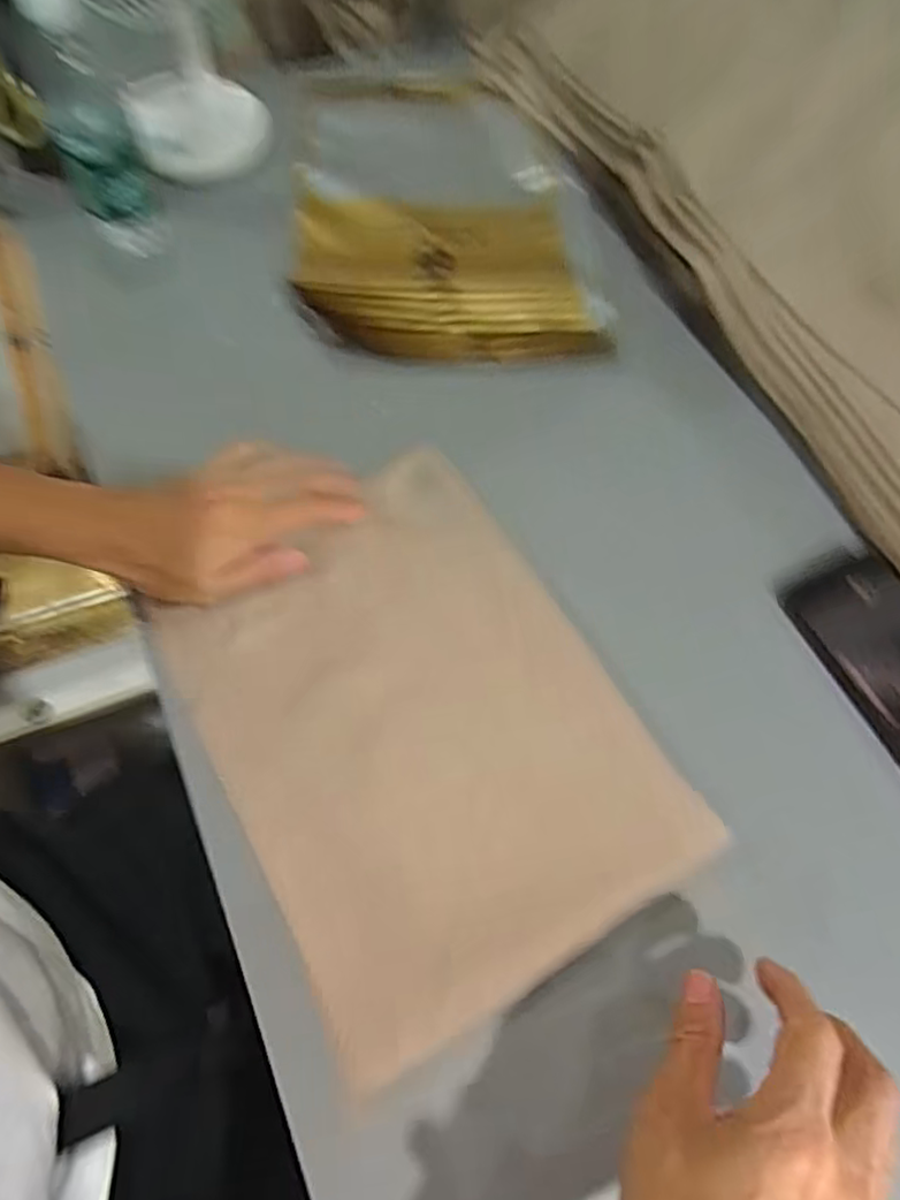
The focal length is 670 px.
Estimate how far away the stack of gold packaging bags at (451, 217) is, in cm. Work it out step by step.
Endpoints: (289, 277), (596, 279)
Actual size ≈ 28.9 cm
Size in pixels = sqrt((596 - 289)^2 + (279 - 277)^2) = 307 px
Depth = focal length * actual size / size in pixels = 670 * 28.9 / 307 = 63.1 cm
